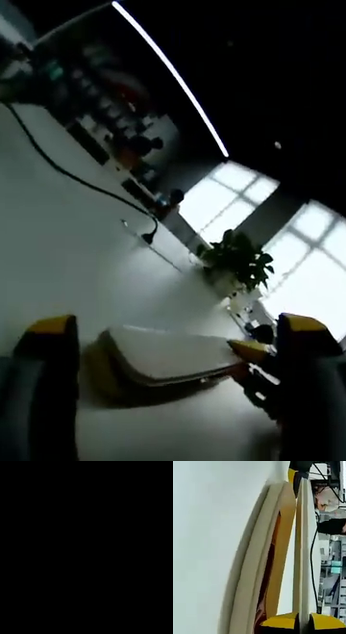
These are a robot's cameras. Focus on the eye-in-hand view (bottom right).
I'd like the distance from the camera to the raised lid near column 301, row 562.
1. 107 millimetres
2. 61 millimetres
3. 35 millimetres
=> 1.
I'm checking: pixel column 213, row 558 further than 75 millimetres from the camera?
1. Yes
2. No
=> 1.
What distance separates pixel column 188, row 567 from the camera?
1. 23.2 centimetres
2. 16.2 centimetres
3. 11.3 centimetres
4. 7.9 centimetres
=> 4.
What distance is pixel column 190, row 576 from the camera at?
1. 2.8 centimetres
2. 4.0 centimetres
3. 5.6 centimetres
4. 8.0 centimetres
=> 4.
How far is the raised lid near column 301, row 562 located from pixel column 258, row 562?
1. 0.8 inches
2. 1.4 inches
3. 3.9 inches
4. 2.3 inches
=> 2.
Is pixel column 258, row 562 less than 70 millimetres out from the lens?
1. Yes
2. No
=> 2.
